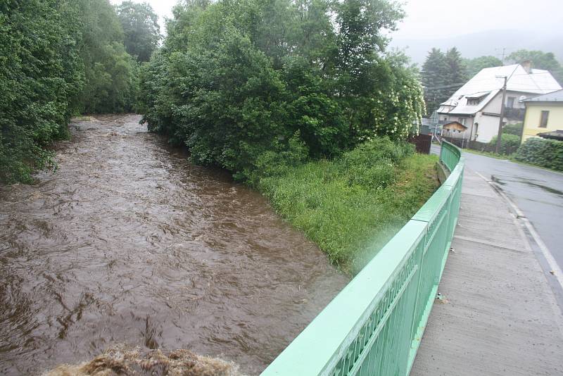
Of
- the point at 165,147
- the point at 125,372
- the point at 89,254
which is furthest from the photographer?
the point at 165,147

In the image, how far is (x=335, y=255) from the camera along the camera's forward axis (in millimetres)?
9688

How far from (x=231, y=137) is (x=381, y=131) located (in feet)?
24.1

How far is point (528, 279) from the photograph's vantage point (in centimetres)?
536

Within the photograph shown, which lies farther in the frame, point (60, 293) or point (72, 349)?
point (60, 293)

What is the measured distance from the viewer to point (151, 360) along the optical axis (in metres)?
5.86

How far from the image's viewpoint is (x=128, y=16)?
242 ft

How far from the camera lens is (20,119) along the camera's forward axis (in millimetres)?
11133

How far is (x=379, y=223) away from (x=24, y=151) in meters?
10.1

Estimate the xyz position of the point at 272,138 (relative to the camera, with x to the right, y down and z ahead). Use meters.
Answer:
(-0.39, -2.19, 17.55)

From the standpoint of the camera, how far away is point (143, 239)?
10414mm

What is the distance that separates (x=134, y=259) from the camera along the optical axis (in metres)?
9.20

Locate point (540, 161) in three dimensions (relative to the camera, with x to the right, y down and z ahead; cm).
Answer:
(1846, -188, 2833)

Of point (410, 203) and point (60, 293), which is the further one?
point (410, 203)

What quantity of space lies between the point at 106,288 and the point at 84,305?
67 centimetres

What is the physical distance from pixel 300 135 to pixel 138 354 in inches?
535

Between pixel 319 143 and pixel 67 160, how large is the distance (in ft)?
41.2

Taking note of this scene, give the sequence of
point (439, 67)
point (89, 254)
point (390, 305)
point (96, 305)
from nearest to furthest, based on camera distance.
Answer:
point (390, 305)
point (96, 305)
point (89, 254)
point (439, 67)

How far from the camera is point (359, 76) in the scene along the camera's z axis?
62.4 feet

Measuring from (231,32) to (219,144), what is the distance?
505 cm

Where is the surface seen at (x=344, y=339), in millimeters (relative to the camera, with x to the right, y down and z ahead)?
(215, 519, 1357)

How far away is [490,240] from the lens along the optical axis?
22.8 feet

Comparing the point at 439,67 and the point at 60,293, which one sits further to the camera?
the point at 439,67
